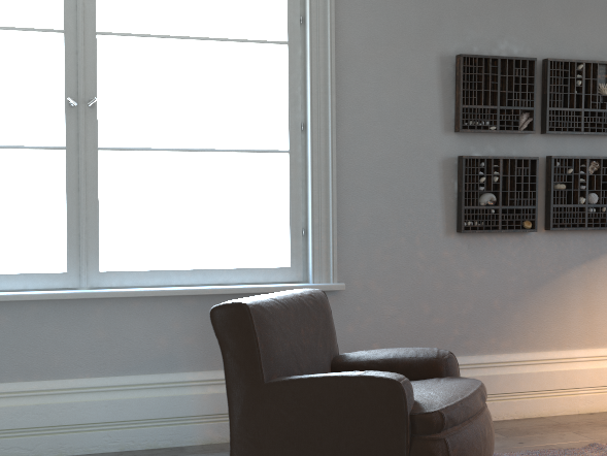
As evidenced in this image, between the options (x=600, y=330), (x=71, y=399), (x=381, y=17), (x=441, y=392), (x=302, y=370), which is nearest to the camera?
(x=441, y=392)

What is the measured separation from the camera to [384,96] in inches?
191

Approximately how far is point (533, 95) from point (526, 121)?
0.15 metres

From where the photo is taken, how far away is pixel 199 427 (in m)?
4.48

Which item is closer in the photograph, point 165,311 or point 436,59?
point 165,311

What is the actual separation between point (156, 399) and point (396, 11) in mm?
2363

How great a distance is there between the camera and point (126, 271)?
445 centimetres

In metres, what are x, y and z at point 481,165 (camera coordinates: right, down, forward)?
(0.96, -0.34, 4.96)

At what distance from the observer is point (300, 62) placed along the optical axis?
4.76 meters

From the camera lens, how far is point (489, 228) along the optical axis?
16.4ft

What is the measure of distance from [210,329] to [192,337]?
101 mm

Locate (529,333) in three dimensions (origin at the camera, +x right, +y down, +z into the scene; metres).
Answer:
(1.26, 0.59, 5.12)

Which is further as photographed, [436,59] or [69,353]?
[436,59]

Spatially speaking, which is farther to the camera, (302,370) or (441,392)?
(302,370)

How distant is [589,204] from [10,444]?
3322mm

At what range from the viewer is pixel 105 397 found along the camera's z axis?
4351 mm

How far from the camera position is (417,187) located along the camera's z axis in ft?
16.1

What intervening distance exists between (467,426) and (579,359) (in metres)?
2.17

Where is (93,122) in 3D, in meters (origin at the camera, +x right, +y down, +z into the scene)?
(-1.02, -0.51, 4.40)

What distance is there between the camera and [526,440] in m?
4.54

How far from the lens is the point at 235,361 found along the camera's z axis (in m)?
3.36

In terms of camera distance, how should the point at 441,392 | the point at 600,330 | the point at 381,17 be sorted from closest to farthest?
the point at 441,392
the point at 381,17
the point at 600,330

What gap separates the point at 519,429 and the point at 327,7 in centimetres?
240
